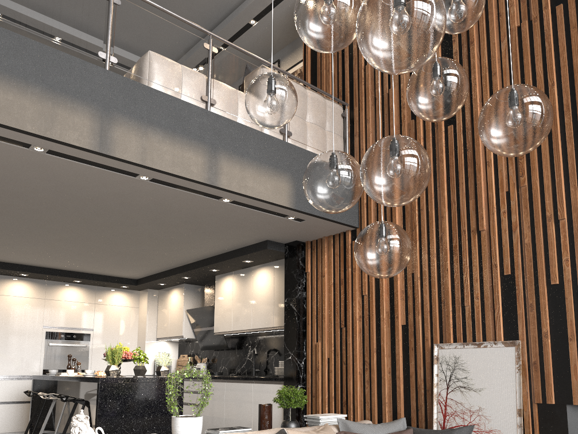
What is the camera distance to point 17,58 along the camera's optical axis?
10.6 feet

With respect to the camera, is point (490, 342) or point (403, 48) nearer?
point (403, 48)

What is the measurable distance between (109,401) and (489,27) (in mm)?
4692

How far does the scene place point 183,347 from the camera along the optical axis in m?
8.14

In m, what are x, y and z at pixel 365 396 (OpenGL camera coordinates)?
(0.73, -1.69, -4.57)

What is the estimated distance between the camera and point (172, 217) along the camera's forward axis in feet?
15.7

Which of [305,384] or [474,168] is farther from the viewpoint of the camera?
[305,384]

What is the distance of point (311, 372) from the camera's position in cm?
516

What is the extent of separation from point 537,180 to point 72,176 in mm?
3459

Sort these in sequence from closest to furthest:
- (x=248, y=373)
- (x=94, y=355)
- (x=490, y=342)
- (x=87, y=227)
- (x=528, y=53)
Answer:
(x=490, y=342) → (x=528, y=53) → (x=87, y=227) → (x=248, y=373) → (x=94, y=355)

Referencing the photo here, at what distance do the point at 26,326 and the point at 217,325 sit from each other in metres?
2.82

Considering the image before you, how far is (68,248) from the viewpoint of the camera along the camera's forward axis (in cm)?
598

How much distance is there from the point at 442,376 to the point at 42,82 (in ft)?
11.7

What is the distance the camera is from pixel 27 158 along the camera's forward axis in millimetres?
3535

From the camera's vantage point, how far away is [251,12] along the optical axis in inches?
272

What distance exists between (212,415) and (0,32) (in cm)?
471

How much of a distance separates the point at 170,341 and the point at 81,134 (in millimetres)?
5488

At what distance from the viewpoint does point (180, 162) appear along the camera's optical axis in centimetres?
385

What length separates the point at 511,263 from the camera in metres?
3.84

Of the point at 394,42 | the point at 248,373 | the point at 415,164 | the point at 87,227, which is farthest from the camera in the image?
the point at 248,373

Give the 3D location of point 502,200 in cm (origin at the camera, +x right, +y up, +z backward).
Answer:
(167, 12, -400)

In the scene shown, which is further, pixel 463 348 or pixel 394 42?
pixel 463 348

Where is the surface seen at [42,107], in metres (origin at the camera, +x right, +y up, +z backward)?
(-1.53, 0.67, -3.26)
